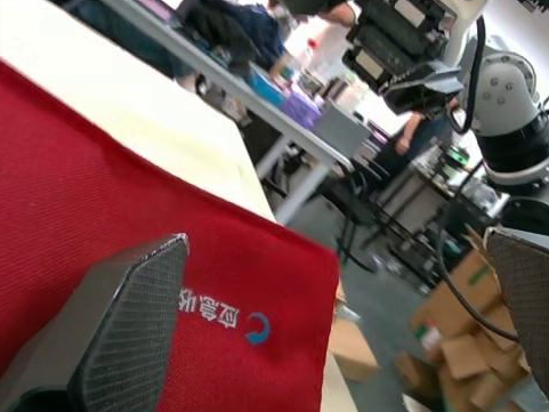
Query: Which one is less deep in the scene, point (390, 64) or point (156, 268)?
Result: point (156, 268)
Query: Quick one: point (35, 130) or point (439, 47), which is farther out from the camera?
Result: point (439, 47)
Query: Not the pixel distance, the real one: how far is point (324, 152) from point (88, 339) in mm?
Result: approx. 1105 mm
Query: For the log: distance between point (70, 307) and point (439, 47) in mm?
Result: approx. 251 mm
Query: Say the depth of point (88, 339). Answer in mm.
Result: approx. 61 mm
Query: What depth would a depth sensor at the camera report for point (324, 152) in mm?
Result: approx. 1144 mm
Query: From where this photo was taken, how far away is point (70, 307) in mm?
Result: approx. 67 mm
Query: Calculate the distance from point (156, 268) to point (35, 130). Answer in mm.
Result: approx. 54 mm
